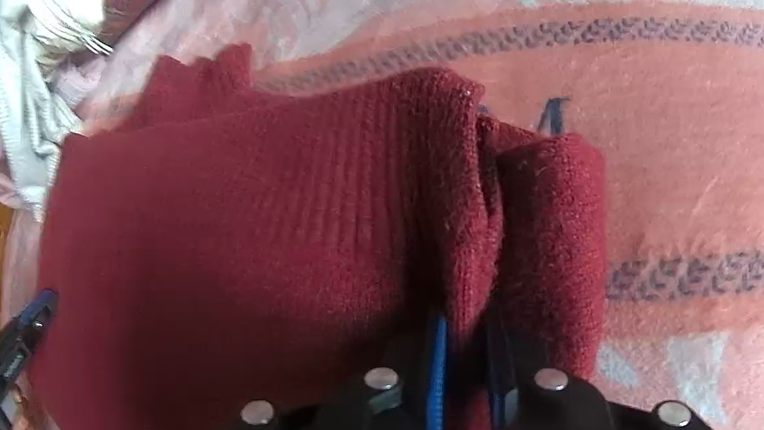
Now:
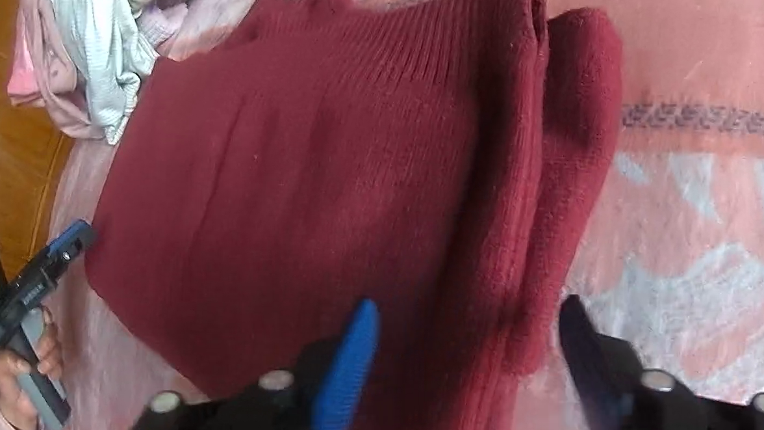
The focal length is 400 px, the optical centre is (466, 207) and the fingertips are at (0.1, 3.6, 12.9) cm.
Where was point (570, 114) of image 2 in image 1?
[529, 322]
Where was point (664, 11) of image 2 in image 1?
[661, 91]
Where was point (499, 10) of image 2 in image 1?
[430, 136]
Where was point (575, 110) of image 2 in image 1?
[536, 317]
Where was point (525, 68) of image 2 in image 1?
[468, 270]
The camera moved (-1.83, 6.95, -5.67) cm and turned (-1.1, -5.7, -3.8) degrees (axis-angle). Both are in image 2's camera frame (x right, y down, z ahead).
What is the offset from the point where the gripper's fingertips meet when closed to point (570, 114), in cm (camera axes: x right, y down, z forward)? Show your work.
Match in image 1: (529, 322)
Lens distortion: small
Without the rotation = (529, 322) rotated by (1.1, 5.7, 3.8) degrees = (562, 321)
Shift in y = 321 - 114 = 207 px
Pixels from centre = 321 - 207 = 114 px
Depth = (focal length * move down - pixels from centre * move ahead) / shift = (400 * 6.95 - 114 * (-5.67)) / 207 = (2780 - (-646.38)) / 207 = 3426.38 / 207 = 16.6 cm
Right of the camera ≈ 4.5 cm
Down from the camera ≈ -4.0 cm
Offset = (right, down, depth) - fingertips = (4.5, -4.0, 16.6) - (0.1, 3.6, 12.9) = (4.4, -7.6, 3.7) cm
Between the fingers? no
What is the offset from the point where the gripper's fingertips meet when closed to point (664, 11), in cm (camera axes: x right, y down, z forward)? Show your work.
Match in image 1: (661, 91)
Lens distortion: too large to triangulate
Depth by eye ≈ 19.0 cm
Right of the camera ≈ 11.4 cm
Down from the camera ≈ -11.3 cm
Offset = (right, down, depth) - fingertips = (11.4, -11.3, 19.0) - (0.1, 3.6, 12.9) = (11.3, -14.9, 6.1) cm
Between the fingers? no
